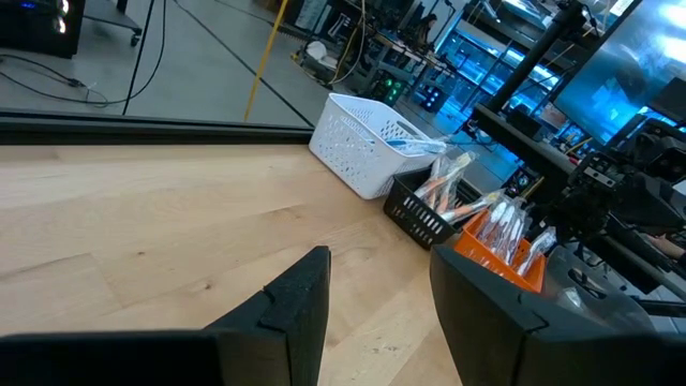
<question>Should the TCP slide left or right to align with the bins seen at column 418, row 214?</question>
<answer>Right</answer>
<question>sideways offset the orange bin seen at column 488, row 255 vs gripper</question>
<answer>Right by 16.1 cm</answer>
<question>Would you say the white basket seen at column 354, row 150 is less than 17 cm from the gripper's fingertips?</question>
<answer>No</answer>
